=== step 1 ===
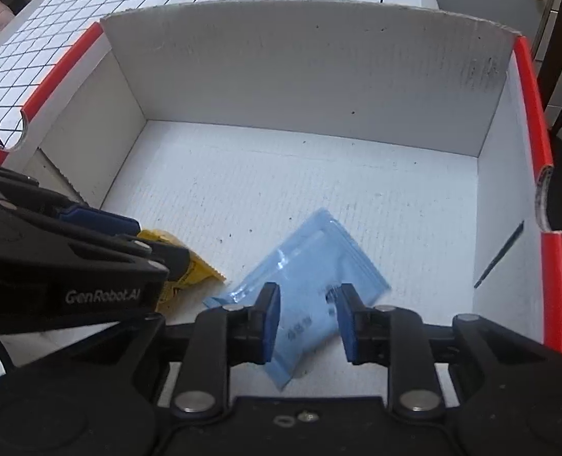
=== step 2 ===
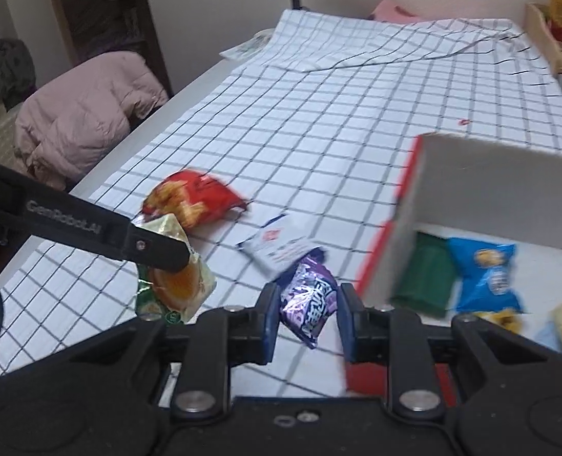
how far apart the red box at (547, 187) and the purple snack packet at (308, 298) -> Around 11 inches, point to point.
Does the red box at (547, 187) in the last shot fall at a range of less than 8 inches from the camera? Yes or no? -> no
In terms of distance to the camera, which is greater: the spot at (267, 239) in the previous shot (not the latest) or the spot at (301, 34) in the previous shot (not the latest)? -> The spot at (267, 239) in the previous shot (not the latest) is the farther one.
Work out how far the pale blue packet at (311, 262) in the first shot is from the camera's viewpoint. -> Looks like 8 inches.
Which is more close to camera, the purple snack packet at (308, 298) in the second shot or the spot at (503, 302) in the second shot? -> That would be the purple snack packet at (308, 298) in the second shot.
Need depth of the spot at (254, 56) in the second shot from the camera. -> Maybe 34 inches.
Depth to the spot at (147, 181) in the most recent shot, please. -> Close to 21 inches.
